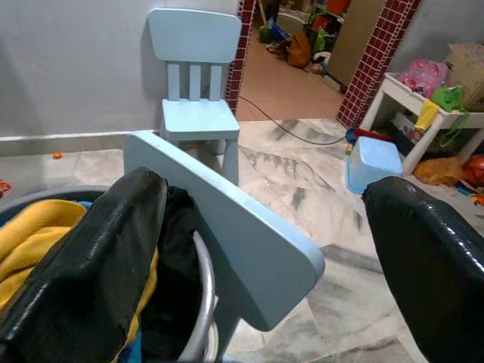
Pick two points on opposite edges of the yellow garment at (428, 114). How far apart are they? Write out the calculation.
Real span ≈ 14.0 cm
Opposite edges: (422, 130), (433, 102)
Span in pixels = sqrt((433 - 422)^2 + (130 - 102)^2) = 30 px
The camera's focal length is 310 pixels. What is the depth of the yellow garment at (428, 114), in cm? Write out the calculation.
Distance from the camera = focal length * real span / span in pixels = 310 * 14.0 / 30 = 144.7 cm
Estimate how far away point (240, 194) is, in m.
0.42
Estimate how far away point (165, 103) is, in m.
1.29
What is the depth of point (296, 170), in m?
1.53
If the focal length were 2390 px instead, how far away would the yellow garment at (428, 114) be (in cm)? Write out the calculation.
Distance from the camera = focal length * real span / span in pixels = 2390 * 14.0 / 30 = 1115.3 cm
